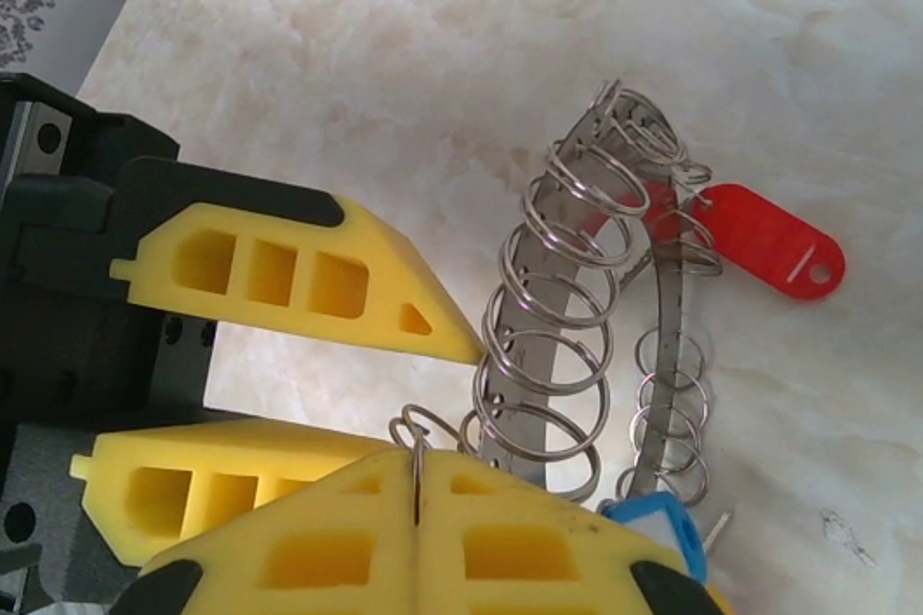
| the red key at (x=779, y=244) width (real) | 2.2 centimeters |
